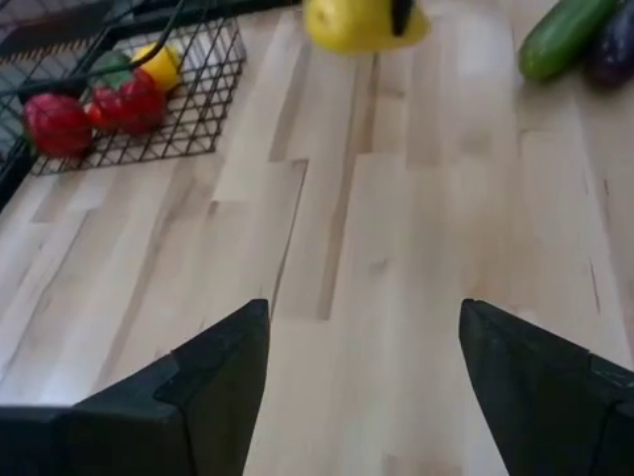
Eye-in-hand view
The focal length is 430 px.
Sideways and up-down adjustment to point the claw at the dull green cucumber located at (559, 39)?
right: 17.6 centimetres, up: 9.3 centimetres
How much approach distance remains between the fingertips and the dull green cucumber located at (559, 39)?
28.1 centimetres
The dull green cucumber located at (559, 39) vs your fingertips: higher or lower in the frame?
higher
